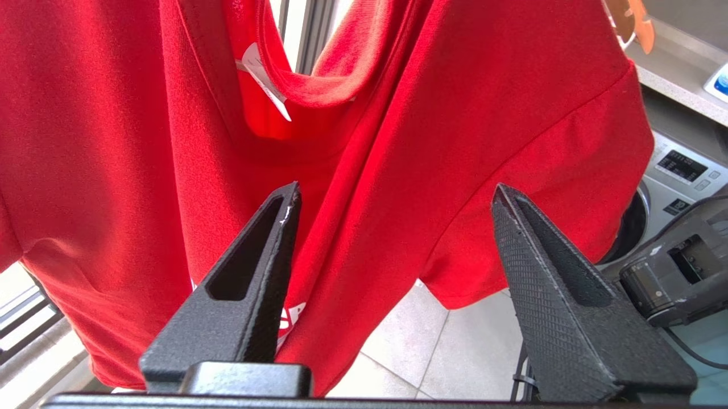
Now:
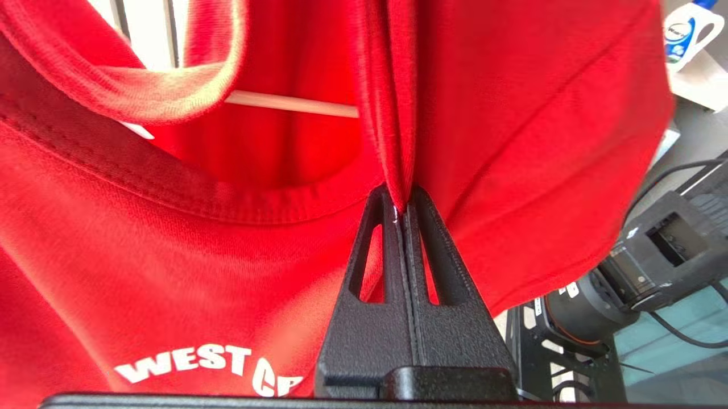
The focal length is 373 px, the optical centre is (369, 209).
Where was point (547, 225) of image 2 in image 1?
[559, 212]
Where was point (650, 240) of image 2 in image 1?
[671, 258]
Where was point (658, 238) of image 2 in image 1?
[679, 258]
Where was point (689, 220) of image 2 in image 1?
[708, 243]
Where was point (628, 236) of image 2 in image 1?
[651, 253]
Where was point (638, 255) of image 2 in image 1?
[658, 271]
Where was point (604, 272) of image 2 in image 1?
[625, 286]
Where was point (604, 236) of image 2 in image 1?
[606, 229]
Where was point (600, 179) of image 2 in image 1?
[603, 180]
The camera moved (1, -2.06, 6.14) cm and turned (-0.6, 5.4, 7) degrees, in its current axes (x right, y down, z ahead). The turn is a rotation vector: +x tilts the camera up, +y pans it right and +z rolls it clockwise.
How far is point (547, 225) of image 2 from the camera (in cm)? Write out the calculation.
Match in image 1: (559, 212)
Lens distortion: small
Corrected for the turn = (559, 212) rotated by (0.6, -5.4, -7) degrees = (516, 188)
Shift in y = 188 - 225 = -37 px
Pixels from centre = 188 - 209 = -21 px
Depth = (focal length · move down - pixels from centre · move ahead) / shift = (373 · (-2.06) - (-21) · 6.14) / (-37) = (-768.38 - (-128.94)) / (-37) = -639.44 / (-37) = 17.3 cm
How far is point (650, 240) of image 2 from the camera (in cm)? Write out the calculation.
Match in image 1: (671, 258)
Lens distortion: small
Corrected for the turn = (671, 258) rotated by (0.6, -5.4, -7) degrees = (620, 218)
Shift in x = 620 - 650 = -30 px
Pixels from centre = 620 - 369 = 251 px
Depth = (focal length · move right - pixels from centre · move ahead) / shift = (373 · 1 - 251 · 6.14) / (-30) = (373 - 1541.14) / (-30) = -1168.14 / (-30) = 38.9 cm
